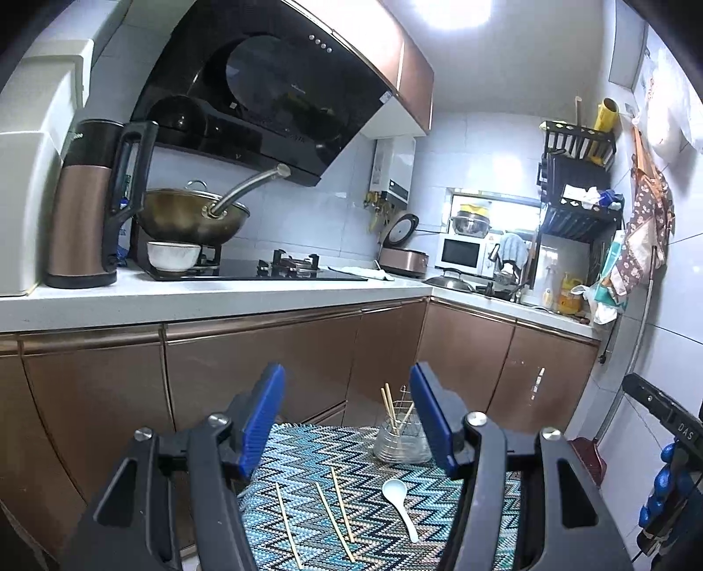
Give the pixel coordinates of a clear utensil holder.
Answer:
(403, 442)

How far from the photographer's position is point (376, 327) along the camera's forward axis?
0.903 metres

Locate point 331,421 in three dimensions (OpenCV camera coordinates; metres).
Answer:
(-0.053, 0.409, 0.812)

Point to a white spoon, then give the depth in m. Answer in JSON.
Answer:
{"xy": [398, 504], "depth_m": 0.389}

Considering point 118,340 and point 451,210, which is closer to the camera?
point 118,340

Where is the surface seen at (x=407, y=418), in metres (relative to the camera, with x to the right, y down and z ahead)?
(0.131, 0.270, 0.542)

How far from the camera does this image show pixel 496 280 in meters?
1.512

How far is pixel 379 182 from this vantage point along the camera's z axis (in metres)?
1.573

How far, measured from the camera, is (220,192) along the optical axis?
35.38 inches

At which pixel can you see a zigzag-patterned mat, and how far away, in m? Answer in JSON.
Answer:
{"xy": [308, 466], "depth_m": 0.477}

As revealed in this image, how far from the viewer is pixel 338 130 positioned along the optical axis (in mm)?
954

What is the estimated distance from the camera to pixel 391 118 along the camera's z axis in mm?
1181

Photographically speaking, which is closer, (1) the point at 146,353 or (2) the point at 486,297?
(1) the point at 146,353

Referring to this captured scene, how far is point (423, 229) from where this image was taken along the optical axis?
185.1cm

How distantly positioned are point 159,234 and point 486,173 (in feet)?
6.232

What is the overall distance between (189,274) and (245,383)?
0.248 m

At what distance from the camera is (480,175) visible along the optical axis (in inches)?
62.84

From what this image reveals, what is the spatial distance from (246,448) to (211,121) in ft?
3.130

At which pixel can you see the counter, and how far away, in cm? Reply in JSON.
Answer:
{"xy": [219, 291], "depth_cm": 41.3}

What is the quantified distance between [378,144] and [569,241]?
1.394 meters
